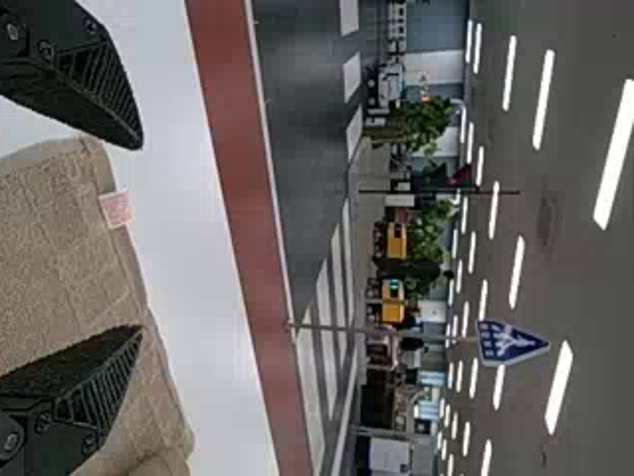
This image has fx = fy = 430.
<question>If the image were flipped left-to-right, on which side of the pinkish tag at column 115, row 203 would the blue sign be, right or left?</question>
<answer>Left.</answer>
<question>If I exchange the positions of the blue sign and the pinkish tag at column 115, row 203, which way does the pinkish tag at column 115, row 203 travel in this photo, right or left?</question>
<answer>Right.</answer>
<question>If pixel size alone were used to judge real size, would that method overestimate or underestimate the pinkish tag at column 115, row 203 relative to the blue sign?</question>
<answer>Overestimate.</answer>
